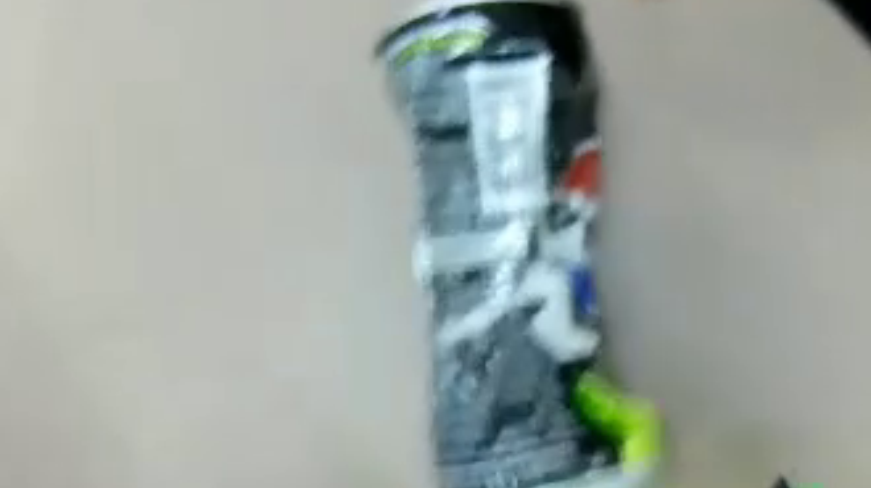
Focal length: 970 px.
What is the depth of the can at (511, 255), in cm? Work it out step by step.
Actual size ≈ 3.9 cm
Endpoints: (416, 268), (594, 244)
Size in the image = √((594 - 416)² + (268 - 244)²) = 180 px
Depth = focal length · actual size / size in the image = 970 · 3.9 / 180 = 21.0 cm
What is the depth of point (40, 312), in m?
0.251
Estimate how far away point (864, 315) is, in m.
0.234
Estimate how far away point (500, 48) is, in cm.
20.2
